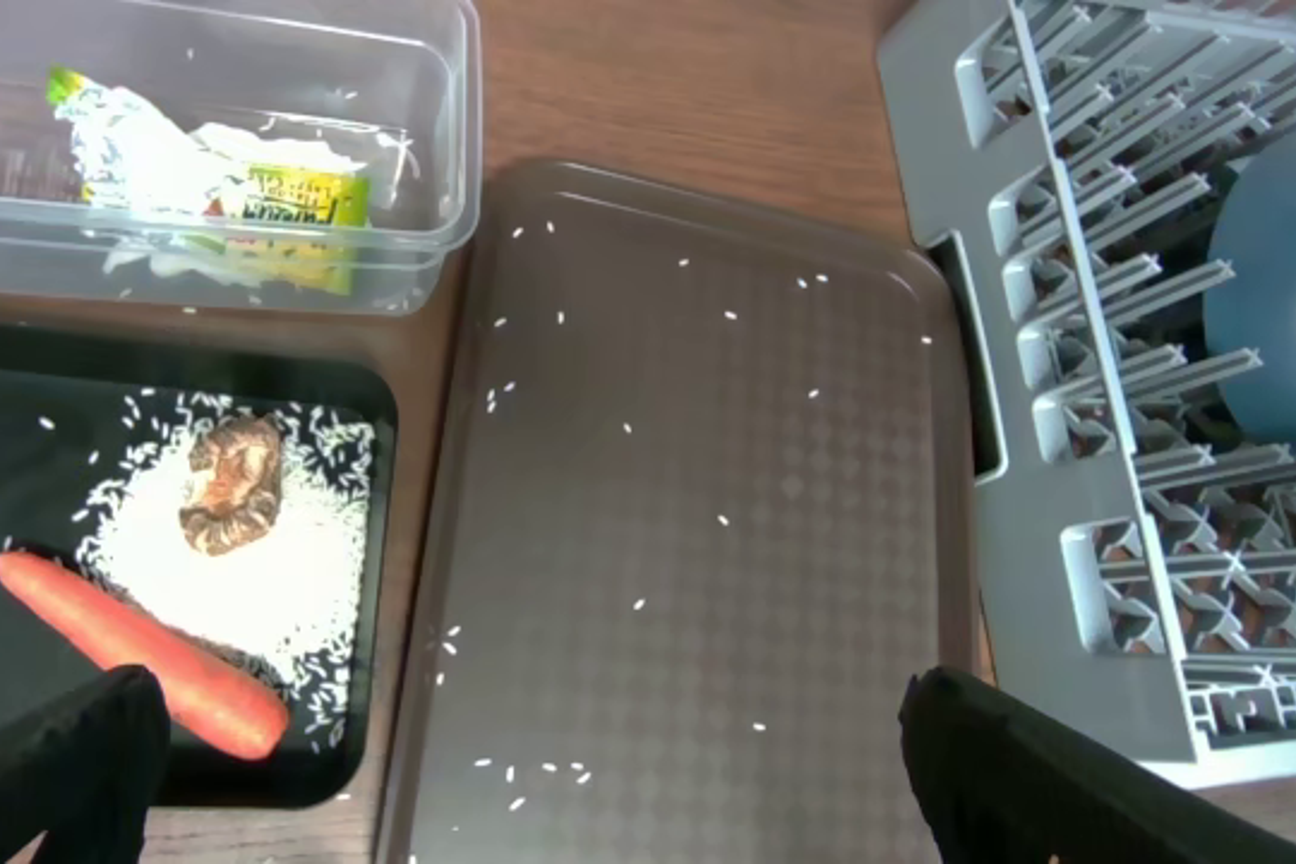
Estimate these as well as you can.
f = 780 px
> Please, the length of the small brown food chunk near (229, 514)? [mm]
59
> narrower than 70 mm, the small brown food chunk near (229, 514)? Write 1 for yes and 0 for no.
1
